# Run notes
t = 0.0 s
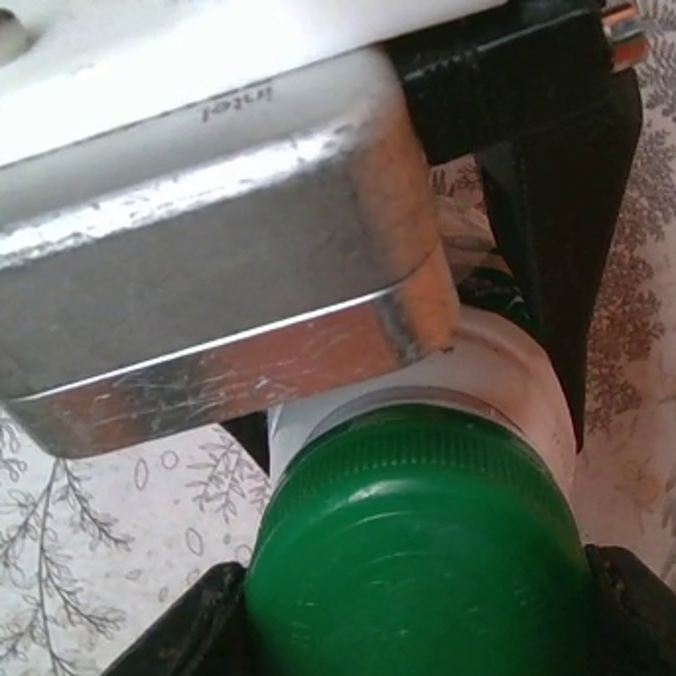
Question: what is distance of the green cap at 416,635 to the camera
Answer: 8.2 cm.

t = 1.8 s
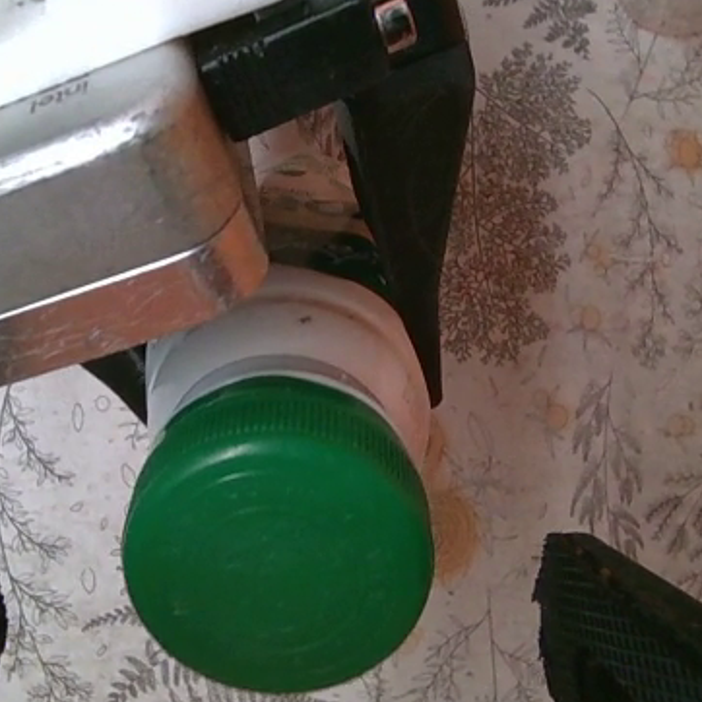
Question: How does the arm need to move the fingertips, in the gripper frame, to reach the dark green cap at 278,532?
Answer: 0.1 cm right, then 0.9 cm up, then 0.2 cm back.

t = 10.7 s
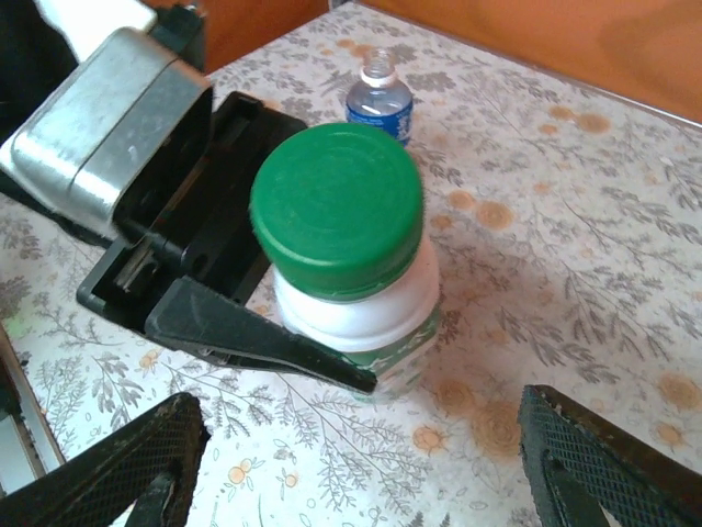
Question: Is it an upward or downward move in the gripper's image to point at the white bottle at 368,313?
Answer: Up.

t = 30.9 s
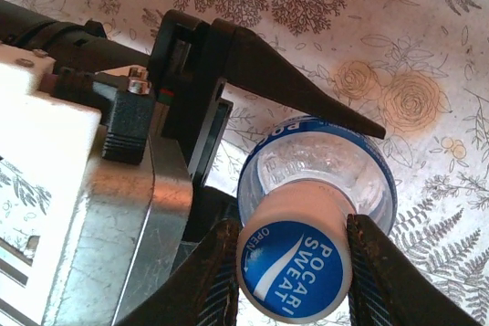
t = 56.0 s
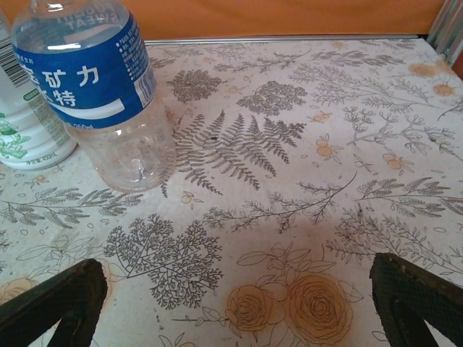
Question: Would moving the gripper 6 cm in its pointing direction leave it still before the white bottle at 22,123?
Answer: Yes.

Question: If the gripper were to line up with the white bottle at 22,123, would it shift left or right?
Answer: Left.

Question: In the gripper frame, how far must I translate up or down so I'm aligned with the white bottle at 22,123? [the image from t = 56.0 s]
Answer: 1.5 cm up.

